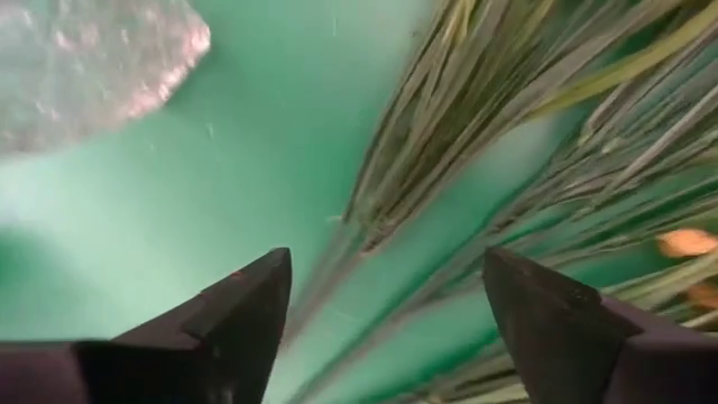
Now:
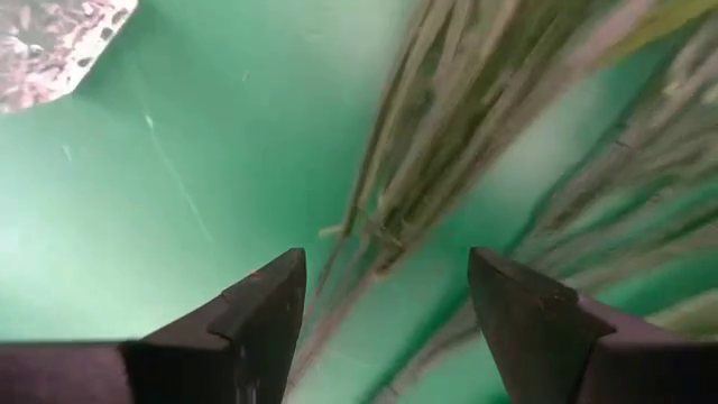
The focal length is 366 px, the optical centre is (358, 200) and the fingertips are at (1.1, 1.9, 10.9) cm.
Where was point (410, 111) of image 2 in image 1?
[395, 139]
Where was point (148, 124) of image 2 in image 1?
[209, 131]
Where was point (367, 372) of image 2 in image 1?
[354, 324]
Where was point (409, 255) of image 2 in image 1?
[389, 240]
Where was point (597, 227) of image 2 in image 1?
[540, 229]
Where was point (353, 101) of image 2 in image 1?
[360, 122]
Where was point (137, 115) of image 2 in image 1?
[202, 125]
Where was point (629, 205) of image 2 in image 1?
[561, 218]
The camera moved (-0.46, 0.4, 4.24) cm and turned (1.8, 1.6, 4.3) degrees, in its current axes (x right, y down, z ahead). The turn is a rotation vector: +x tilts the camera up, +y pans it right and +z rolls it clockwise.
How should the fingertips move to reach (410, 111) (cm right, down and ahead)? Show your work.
In image 1: (395, 139)
Lens distortion: small
Corrected for the turn = (395, 139) rotated by (-1.8, -1.6, -4.3) degrees = (380, 149)
Disparity in y = 149 - 111 = 38 px
Pixels from centre = 149 - 200 = -51 px
Depth = (focal length · move down - pixels from centre · move ahead) / disparity = (366 · 0.4 - (-51) · 4.24) / 38 = (146.4 - (-216.24)) / 38 = 362.64 / 38 = 9.5 cm
Right of the camera = (x - centre x) · depth / focal length = (410 - 358) · 9.5 / 366 = 1.3 cm
Down from the camera = (y - centre y) · depth / focal length = (111 - 200) · 9.5 / 366 = -2.3 cm
From the fingertips = (right, down, depth) - fingertips = (1.3, -2.3, 9.5) - (1.1, 1.9, 10.9) = (0.2, -4.2, -1.4) cm
Between the fingers? no
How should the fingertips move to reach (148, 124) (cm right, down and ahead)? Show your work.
In image 1: (209, 131)
Lens distortion: small
Corrected for the turn = (209, 131) rotated by (-1.8, -1.6, -4.3) degrees = (193, 154)
Disparity in x = 193 - 148 = 45 px
Pixels from centre = 193 - 358 = -165 px
Depth = (focal length · move right - pixels from centre · move ahead) / disparity = (366 · (-0.46) - (-165) · 4.24) / 45 = (-168.36 - (-699.6)) / 45 = 531.24 / 45 = 11.8 cm
Right of the camera = (x - centre x) · depth / focal length = (148 - 358) · 11.8 / 366 = -6.8 cm
Down from the camera = (y - centre y) · depth / focal length = (124 - 200) · 11.8 / 366 = -2.5 cm
From the fingertips = (right, down, depth) - fingertips = (-6.8, -2.5, 11.8) - (1.1, 1.9, 10.9) = (-7.9, -4.4, 0.9) cm
Between the fingers? no
